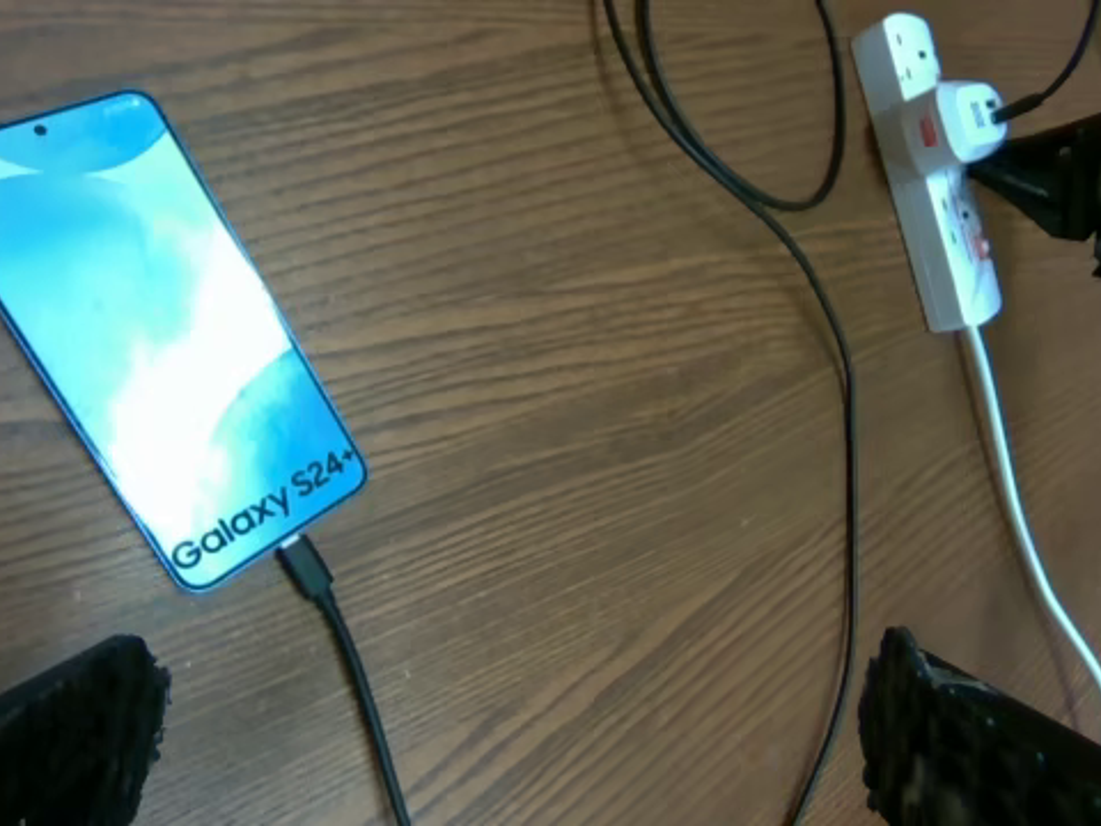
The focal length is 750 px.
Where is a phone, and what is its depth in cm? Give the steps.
Position in the image: (69, 198)
Opposite edges: (20, 120), (291, 535)
Size in pixels = sqrt((291 - 20)^2 + (535 - 120)^2) = 496 px
Actual size: about 15.7 cm
Distance = focal length * actual size / size in pixels = 750 * 15.7 / 496 = 23.7 cm
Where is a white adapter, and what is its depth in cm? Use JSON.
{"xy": [930, 129], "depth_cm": 44.9}
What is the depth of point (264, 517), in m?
0.26
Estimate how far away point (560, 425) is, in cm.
33.6
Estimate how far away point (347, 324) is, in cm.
28.8
